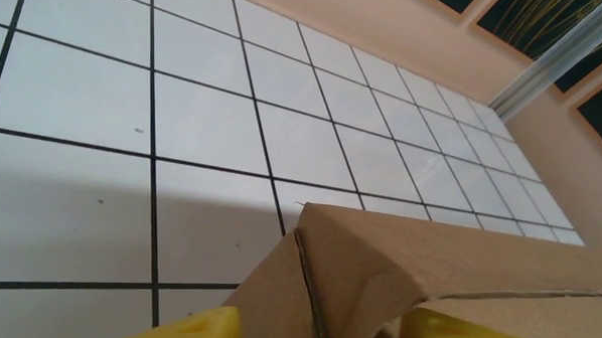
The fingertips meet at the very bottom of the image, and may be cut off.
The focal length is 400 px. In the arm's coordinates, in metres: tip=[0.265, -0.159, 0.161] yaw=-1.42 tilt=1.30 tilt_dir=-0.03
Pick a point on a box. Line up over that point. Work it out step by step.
Box: at (445, 260)
Where the gripper would land: (319, 327)
Gap right in the image: about 0.025 m
Gap up in the image: about 0.015 m
Image right, in the arm's axes = (cos(yaw), sin(yaw)) = (cos(-1.42), sin(-1.42)) = (0.150, -0.989)
Image up, in the arm's axes = (-sin(yaw), cos(yaw)) = (0.989, 0.150)
Move = gap right * image right + gap up * image up = 0.025 * (0.150, -0.989) + 0.015 * (0.989, 0.150) = (0.019, -0.022) m
Goal = tip + move = (0.265, -0.159) + (0.019, -0.022) = (0.284, -0.181) m
Length of the move = sqrt(0.019^2 + (-0.022)^2) = 0.029 m
Lined up before moving (within 0.02 m)? 0.029 >= 0.02, so no
